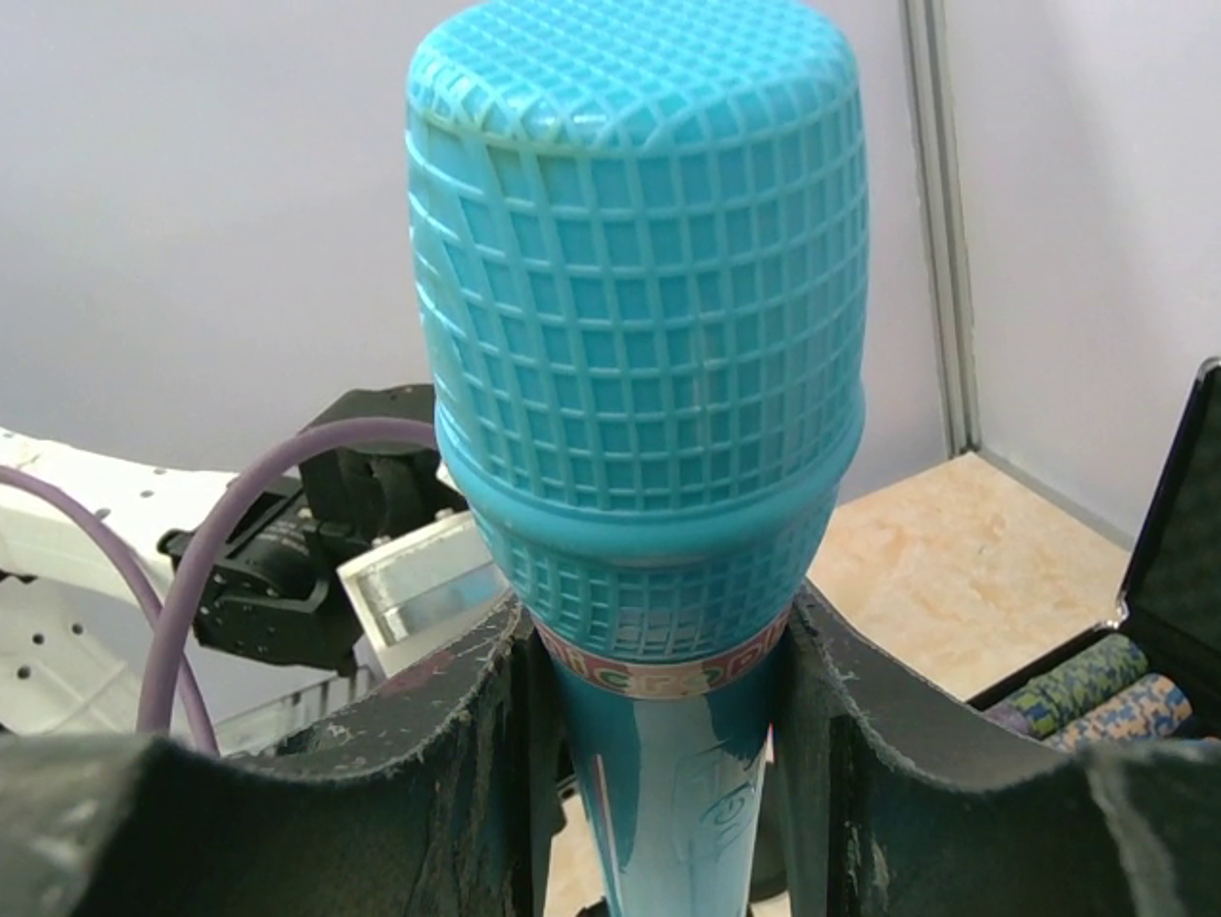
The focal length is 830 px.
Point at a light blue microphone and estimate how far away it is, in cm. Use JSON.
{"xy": [634, 129], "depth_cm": 6.0}
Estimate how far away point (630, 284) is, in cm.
6.5
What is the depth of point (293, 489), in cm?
36.7
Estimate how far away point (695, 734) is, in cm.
10.9
